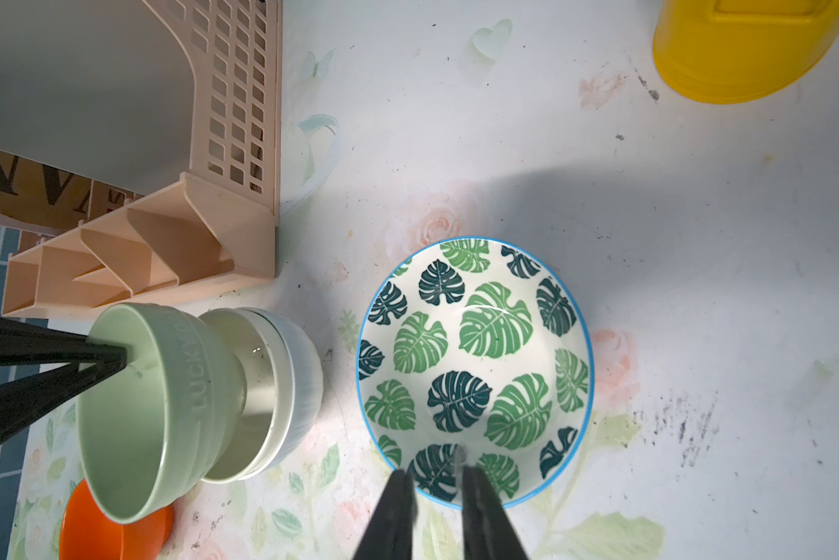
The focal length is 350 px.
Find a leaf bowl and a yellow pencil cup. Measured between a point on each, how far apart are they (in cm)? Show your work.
Leaf bowl: at (476, 360), depth ~ 22.2 cm
Yellow pencil cup: at (749, 22), depth ~ 16.5 cm
Offset across the image ~ 20.3 cm
Depth offset = 22.2 - 16.5 = 5.7 cm
Total distance = sqrt(offset across the image**2 + depth offset**2) = sqrt(20.3**2 + 5.7**2) = 21.1 cm
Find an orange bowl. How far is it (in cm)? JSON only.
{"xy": [106, 550], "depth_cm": 36.0}
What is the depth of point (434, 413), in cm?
21.3
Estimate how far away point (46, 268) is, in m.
0.378
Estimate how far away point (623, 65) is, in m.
0.248
